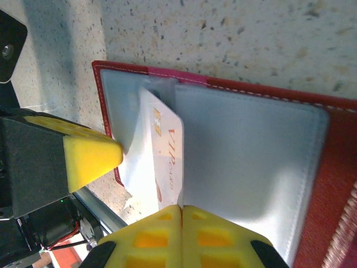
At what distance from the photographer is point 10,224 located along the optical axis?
306 mm

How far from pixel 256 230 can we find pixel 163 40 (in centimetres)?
9.8

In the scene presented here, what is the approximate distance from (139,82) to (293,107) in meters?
0.082

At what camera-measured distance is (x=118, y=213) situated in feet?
0.768

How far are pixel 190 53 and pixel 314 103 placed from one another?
0.179ft

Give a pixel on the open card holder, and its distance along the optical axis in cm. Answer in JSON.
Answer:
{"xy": [335, 184], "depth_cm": 6.9}

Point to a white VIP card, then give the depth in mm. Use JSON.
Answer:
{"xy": [166, 150], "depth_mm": 111}

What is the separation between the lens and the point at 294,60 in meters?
0.068

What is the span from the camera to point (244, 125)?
8.5cm

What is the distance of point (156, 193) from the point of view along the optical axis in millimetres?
146

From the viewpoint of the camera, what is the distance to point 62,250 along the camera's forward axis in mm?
608

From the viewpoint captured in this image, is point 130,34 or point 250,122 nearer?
point 250,122

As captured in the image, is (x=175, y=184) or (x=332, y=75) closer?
(x=332, y=75)

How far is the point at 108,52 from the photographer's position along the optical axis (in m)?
0.146

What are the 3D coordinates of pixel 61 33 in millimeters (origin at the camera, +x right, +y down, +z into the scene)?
(-104, -91, 192)

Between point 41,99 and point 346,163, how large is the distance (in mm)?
374

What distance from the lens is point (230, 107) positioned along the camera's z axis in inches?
3.45

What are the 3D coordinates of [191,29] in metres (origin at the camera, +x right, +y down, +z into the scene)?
(0.005, -0.045, 0.092)

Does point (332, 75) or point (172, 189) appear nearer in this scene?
point (332, 75)
